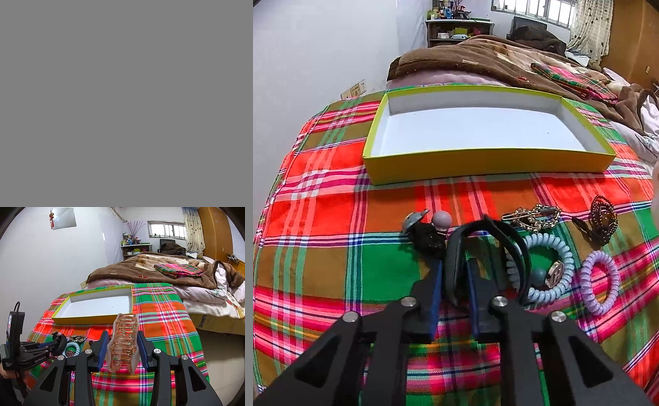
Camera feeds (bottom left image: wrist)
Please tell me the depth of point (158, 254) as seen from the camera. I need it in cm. 141.8
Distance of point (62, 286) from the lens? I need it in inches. 37.9
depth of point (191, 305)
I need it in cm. 42.1
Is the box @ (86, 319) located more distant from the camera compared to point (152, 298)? no
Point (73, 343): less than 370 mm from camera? yes
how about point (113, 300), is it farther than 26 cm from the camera yes
